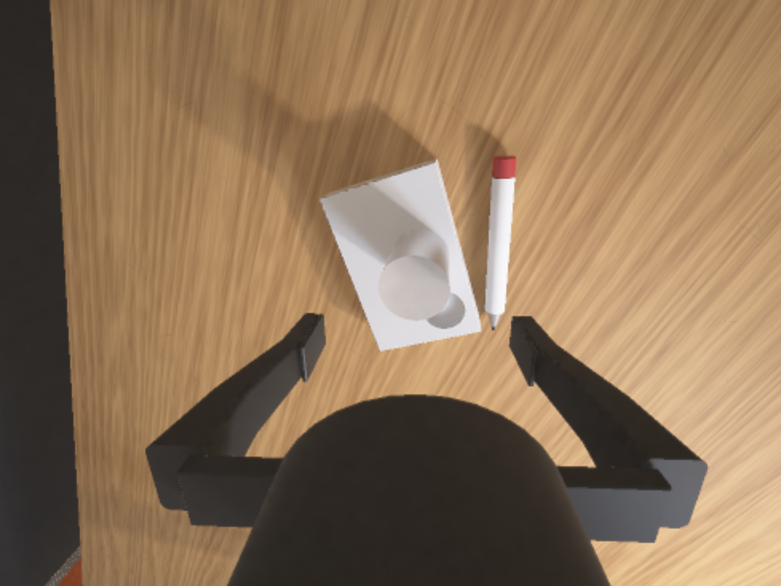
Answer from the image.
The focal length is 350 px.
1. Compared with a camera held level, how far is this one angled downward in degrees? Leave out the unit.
62
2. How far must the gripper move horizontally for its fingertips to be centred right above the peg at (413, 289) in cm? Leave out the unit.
1.3
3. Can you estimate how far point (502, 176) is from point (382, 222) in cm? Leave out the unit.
7.9
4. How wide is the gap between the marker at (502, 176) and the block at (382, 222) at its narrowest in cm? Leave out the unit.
0.6
